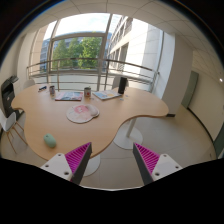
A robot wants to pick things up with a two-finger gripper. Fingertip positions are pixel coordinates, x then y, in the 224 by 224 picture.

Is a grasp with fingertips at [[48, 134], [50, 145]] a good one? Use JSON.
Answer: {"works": false, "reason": "finger_hits_object"}

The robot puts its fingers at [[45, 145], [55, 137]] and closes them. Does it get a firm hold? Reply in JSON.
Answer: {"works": true}

